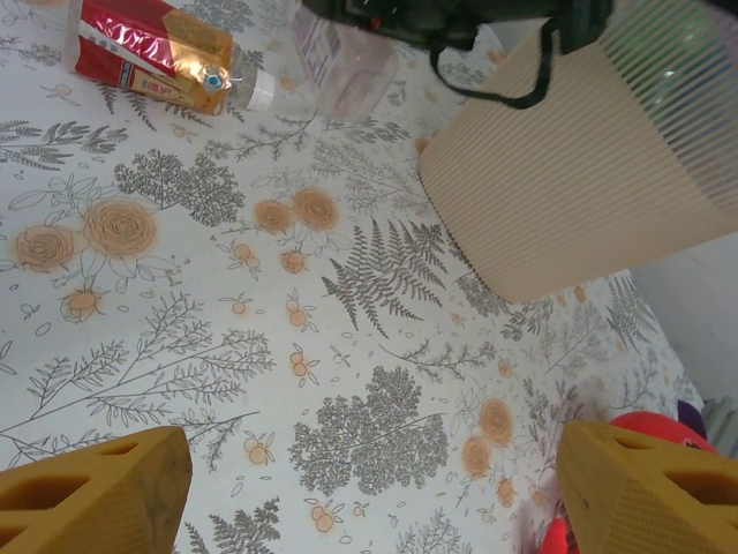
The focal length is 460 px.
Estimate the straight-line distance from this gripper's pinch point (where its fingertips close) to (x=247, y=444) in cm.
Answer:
20.5

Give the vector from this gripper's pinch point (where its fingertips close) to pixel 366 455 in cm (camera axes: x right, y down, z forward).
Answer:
(0.0, 8.8, 21.9)

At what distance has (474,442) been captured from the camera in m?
0.369

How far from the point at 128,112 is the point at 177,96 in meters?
0.036

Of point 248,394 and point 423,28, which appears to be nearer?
point 423,28

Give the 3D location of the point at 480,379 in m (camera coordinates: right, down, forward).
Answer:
(0.103, 0.090, 0.400)

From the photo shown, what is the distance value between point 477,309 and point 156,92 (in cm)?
32.2

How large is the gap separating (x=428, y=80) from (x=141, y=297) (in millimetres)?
429

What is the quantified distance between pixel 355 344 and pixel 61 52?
0.948ft

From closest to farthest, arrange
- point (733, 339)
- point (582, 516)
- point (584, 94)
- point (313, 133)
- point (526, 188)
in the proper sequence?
point (582, 516) → point (584, 94) → point (526, 188) → point (313, 133) → point (733, 339)

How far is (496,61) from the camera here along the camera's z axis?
0.674 metres

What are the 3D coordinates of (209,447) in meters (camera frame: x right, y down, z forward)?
(-0.090, 0.098, 0.262)

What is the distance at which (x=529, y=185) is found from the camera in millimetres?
370

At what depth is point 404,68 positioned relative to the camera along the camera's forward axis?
1.741ft

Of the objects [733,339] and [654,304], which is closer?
[733,339]

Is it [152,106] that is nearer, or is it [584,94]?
[584,94]

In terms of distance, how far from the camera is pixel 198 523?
0.800 ft

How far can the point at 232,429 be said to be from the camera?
272 mm

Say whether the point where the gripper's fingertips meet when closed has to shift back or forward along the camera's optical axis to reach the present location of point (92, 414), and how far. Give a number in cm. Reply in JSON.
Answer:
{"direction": "forward", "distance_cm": 14.4}

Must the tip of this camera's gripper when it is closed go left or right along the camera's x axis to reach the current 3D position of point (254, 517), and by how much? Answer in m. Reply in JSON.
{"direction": "left", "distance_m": 0.065}

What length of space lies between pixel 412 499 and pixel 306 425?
9.5 centimetres

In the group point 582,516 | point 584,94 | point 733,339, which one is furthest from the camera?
point 733,339

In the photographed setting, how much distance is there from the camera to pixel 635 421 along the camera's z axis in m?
0.392

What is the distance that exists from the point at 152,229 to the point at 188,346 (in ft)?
0.267

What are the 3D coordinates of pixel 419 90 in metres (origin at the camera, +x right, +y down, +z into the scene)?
(0.064, -0.218, 0.528)

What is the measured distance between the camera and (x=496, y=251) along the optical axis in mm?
423

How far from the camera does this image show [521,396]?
42.0cm
